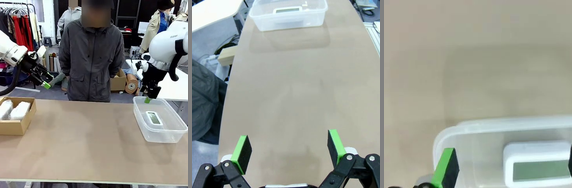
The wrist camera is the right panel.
[request] Tell me by how much the point at (482, 58) is farther from the camera than the tub @ (449, 138). (in millimetres) Roughly is fine. Format: JSON
[reply] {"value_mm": 76}
[request] Checking: how far is the point at (509, 63) from my camera right now? (in millimetres) Roughly is fine. Format: JSON
[reply] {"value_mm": 358}
[request] Give me the range from the camera to the point at (462, 63). (in millimetres) Roughly is fine. Format: JSON
[reply] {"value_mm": 362}
[request] From where this photo was taken, how far away is the point at (481, 110)? (in millimetres) Roughly is fine. Format: JSON
[reply] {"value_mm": 376}
[request] Please verify whether the lens is less than 840 millimeters from the point at (494, 153). Format: JSON
[reply] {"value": true}
[request] In this picture, how far from the camera is the point at (566, 72)? (in millimetres) Roughly is fine. Format: JSON
[reply] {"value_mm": 355}
